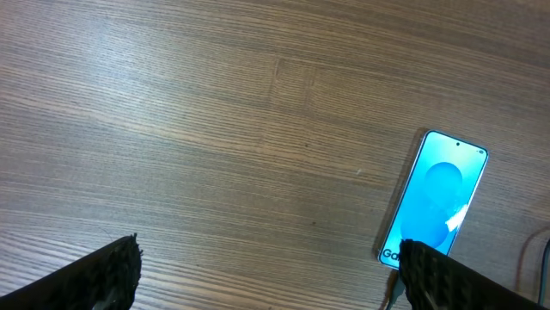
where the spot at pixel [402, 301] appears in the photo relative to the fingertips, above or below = below
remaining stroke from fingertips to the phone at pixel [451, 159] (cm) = 17.8
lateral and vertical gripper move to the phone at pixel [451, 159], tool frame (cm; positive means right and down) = [17.8, 5.4]
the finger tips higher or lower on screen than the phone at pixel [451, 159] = lower
